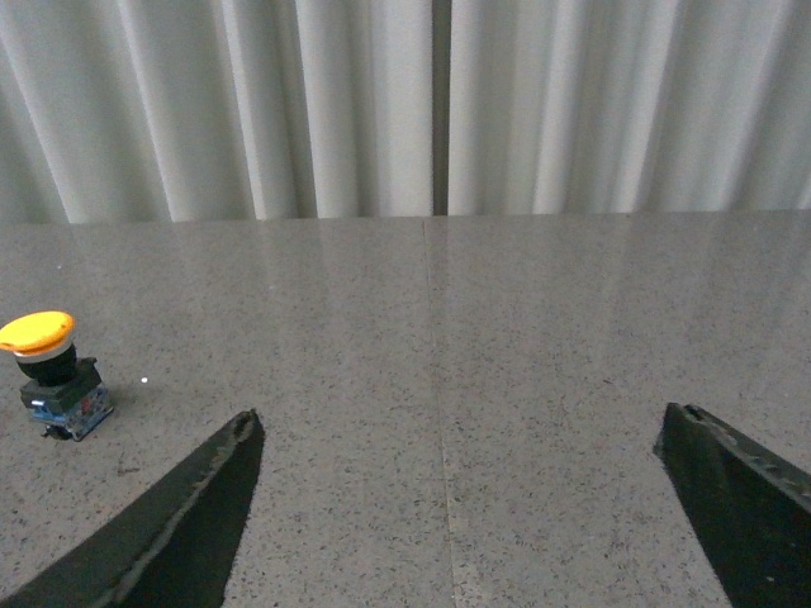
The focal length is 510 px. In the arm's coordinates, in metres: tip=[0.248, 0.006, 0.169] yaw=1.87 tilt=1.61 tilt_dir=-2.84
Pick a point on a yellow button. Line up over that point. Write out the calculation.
Yellow button: pixel (32, 335)
Spot straight below the gripper: below the picture
Error right in the picture ~ -0.234 m
Error up in the picture ~ 0.176 m
Picture right, in the arm's axes = (cos(yaw), sin(yaw)) = (cos(1.87), sin(1.87)) = (-0.295, 0.956)
Picture up, in the arm's axes = (-sin(yaw), cos(yaw)) = (-0.956, -0.295)
Move = error right * picture right + error up * picture up = -0.234 * (-0.295, 0.956) + 0.176 * (-0.956, -0.295) = (-0.099, -0.276) m
Goal = tip + move = (0.248, 0.006) + (-0.099, -0.276) = (0.149, -0.270) m
Length of the move = sqrt((-0.099)**2 + (-0.276)**2) = 0.293 m
Lined up already (within 0.02 m)? 0.293 >= 0.02, so no
